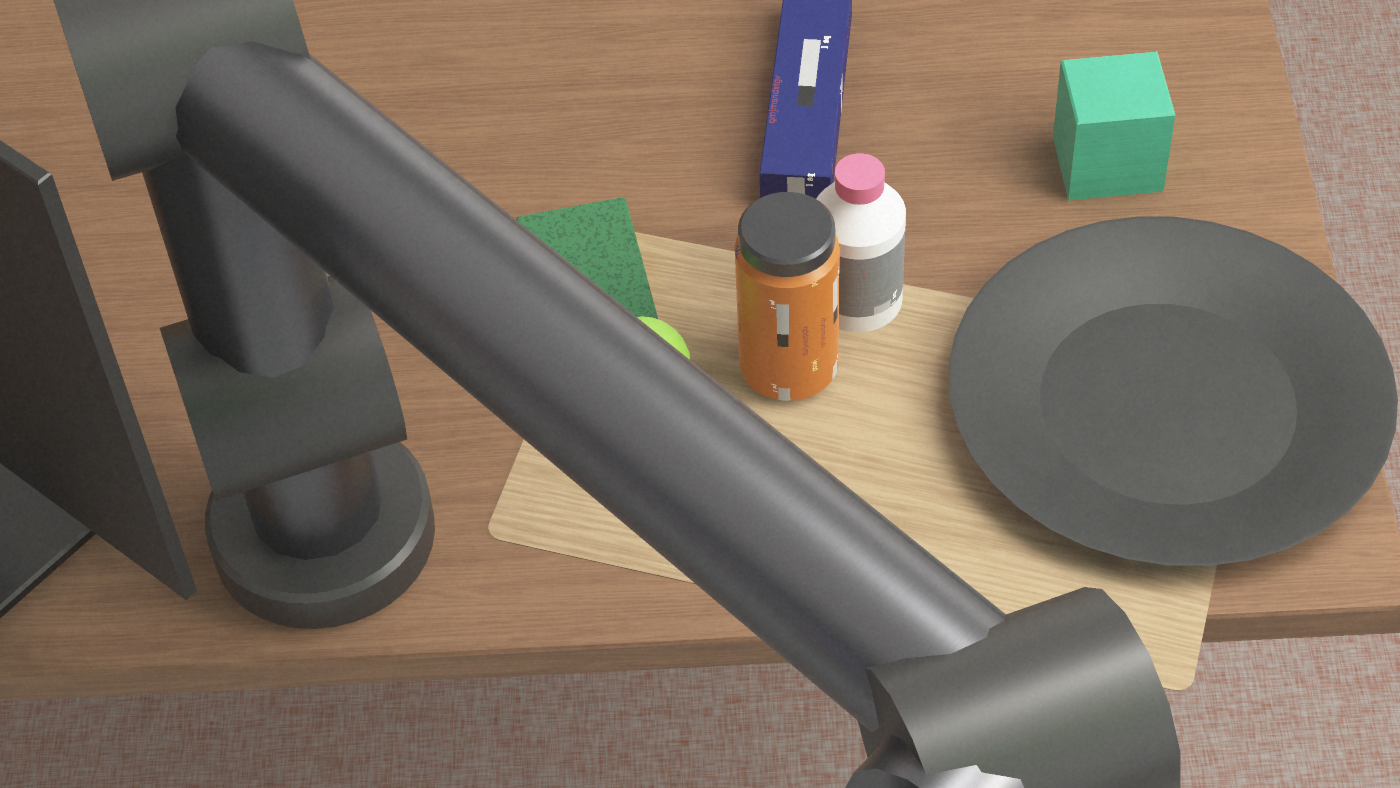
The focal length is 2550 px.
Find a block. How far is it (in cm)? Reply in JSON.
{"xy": [1113, 125], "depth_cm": 161.9}
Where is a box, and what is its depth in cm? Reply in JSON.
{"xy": [806, 97], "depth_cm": 169.2}
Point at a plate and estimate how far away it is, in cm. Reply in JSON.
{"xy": [1173, 391], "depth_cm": 156.7}
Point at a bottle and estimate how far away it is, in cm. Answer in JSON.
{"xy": [867, 243], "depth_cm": 154.5}
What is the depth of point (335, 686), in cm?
243.8
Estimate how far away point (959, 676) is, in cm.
107.7
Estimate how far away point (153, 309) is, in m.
1.645
